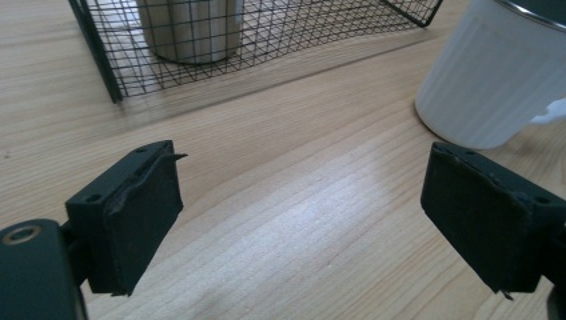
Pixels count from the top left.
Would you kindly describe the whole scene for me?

Two dark gripper fingers reach in from the left and right over a pale surface with a visible grain. A black wire mesh basket stands at the top with a grey, metallic-looking cylindrical container seen through it. A white mug with a dark rim is on the right, partly cut off by the edge of the photo.

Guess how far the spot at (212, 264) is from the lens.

6.0 in

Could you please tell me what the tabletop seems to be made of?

It seems to be made of light-coloured wood or a wood-look material.

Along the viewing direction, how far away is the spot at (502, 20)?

6.6 in

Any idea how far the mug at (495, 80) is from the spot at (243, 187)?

7.0 in

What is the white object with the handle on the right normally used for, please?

Holding drinks.

